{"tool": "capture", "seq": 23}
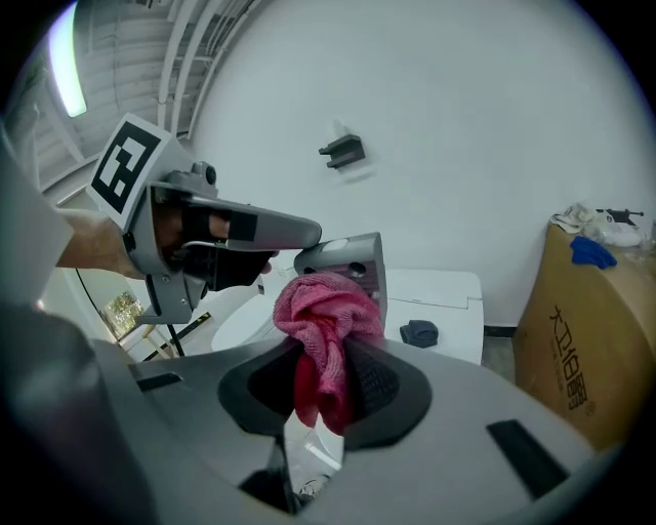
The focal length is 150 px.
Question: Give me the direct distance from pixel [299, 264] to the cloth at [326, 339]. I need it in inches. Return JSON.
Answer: {"answer_in": 2.5}

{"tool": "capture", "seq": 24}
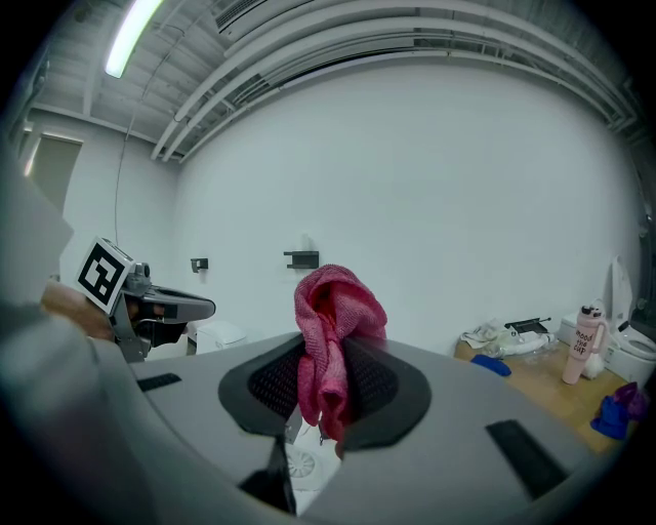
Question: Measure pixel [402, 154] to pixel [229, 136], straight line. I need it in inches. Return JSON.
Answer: {"answer_in": 64.0}

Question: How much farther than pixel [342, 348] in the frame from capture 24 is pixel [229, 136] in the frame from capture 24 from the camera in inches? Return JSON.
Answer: {"answer_in": 41.2}

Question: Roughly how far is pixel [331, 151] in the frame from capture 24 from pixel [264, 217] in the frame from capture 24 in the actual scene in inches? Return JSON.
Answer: {"answer_in": 22.7}

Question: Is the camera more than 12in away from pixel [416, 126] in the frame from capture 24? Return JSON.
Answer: {"answer": true}

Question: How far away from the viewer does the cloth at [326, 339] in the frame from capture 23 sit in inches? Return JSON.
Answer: {"answer_in": 3.8}

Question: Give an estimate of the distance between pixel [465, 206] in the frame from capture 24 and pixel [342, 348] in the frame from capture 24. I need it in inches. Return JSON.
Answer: {"answer_in": 32.8}

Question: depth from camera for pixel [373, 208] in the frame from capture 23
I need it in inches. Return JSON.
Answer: {"answer_in": 27.2}

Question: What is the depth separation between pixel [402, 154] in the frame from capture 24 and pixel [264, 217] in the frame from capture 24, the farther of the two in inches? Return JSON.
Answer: {"answer_in": 11.8}

